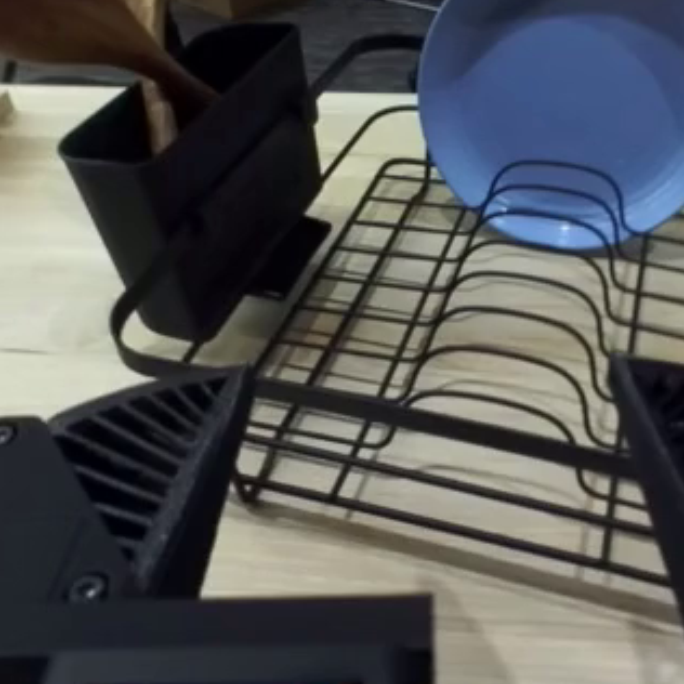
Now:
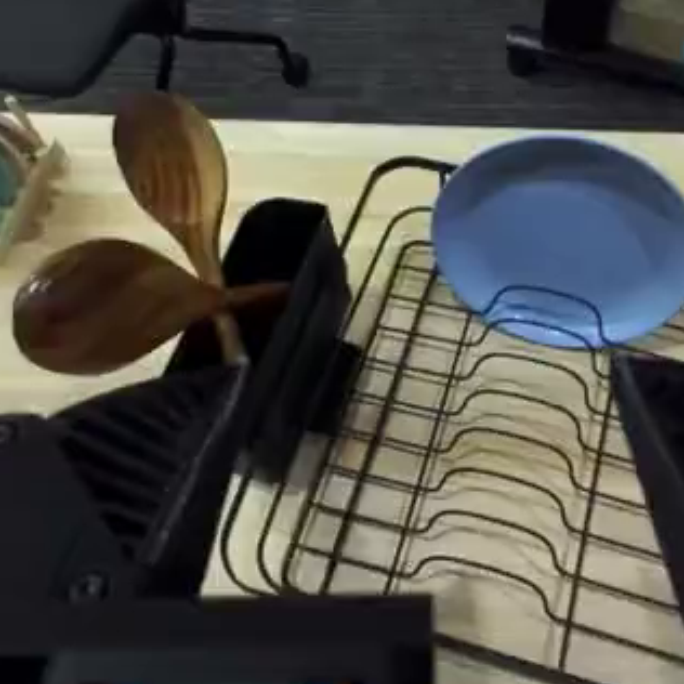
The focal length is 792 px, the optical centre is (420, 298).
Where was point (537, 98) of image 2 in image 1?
hidden
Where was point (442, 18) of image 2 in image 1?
hidden
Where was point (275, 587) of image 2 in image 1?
hidden
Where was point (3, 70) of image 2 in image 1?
out of view
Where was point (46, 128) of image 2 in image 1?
[1, 94]
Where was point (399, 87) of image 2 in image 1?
hidden
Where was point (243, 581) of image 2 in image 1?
hidden
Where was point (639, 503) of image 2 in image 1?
out of view
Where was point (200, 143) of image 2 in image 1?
out of view
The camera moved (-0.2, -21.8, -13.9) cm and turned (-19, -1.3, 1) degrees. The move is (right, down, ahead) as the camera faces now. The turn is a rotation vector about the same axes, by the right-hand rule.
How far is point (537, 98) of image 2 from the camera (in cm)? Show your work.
Match in image 1: hidden, so can't triangulate
Depth ≈ 198.4 cm
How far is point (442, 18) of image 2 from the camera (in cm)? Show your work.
Match in image 1: hidden, so can't triangulate
Depth ≈ 215.9 cm
